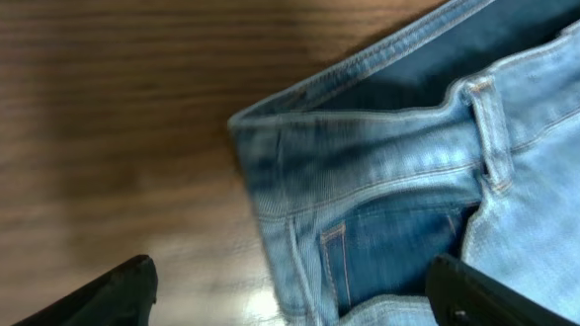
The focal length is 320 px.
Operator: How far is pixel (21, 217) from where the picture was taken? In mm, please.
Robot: Roughly 113 mm from the viewpoint.
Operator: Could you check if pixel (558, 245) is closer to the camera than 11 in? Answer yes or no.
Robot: Yes.
